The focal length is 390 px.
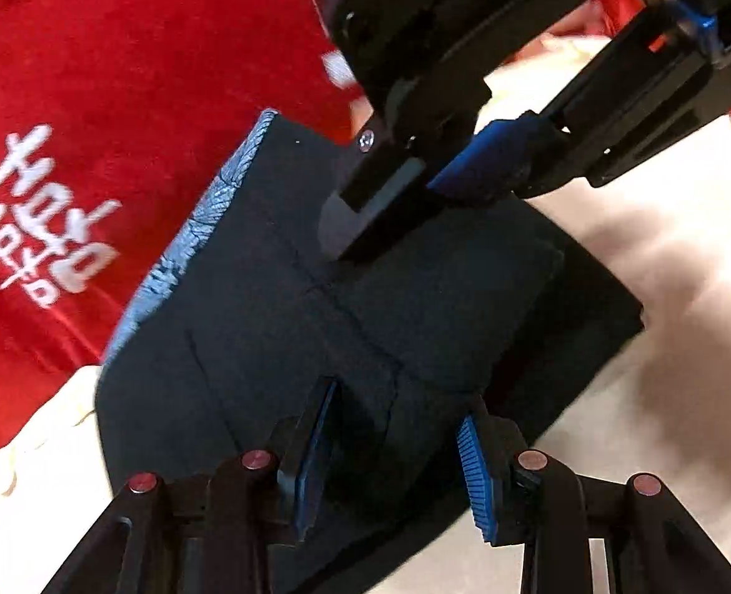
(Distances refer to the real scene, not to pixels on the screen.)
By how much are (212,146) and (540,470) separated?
0.263 m

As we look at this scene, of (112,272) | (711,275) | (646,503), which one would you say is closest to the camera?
(646,503)

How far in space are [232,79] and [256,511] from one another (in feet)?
0.812

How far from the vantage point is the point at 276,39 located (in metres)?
0.210

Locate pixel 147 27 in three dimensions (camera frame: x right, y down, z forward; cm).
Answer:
(-14.9, -17.4, 17.8)

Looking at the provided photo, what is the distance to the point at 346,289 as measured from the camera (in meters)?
0.134

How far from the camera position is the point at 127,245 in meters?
0.261

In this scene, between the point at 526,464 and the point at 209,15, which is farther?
the point at 209,15

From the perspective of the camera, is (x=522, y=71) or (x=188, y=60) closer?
(x=188, y=60)

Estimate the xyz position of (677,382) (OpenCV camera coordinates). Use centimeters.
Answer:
(16.2, 4.7, 15.0)

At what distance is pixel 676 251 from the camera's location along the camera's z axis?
179mm

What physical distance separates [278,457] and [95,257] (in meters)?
0.271

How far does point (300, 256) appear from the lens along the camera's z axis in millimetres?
149

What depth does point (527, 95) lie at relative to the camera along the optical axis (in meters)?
0.276

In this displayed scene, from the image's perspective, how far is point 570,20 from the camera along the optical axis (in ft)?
0.903

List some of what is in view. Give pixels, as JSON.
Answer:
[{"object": "dark navy pants", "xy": [395, 311]}]

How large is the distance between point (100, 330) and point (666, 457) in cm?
43.4

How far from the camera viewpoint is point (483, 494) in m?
0.073
